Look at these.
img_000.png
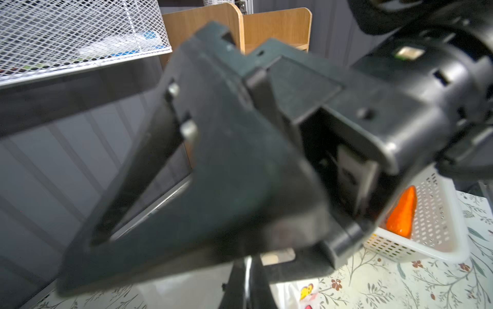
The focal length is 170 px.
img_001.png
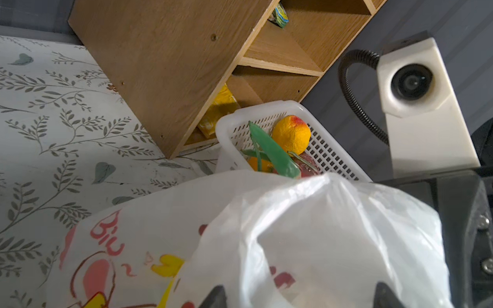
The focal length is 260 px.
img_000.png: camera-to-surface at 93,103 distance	35.5cm
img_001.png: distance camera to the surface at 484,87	42.0cm
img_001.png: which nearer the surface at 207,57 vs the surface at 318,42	the surface at 207,57
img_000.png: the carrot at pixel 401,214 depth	35.9cm
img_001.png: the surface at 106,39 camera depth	41.9cm
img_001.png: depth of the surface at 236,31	29.5cm
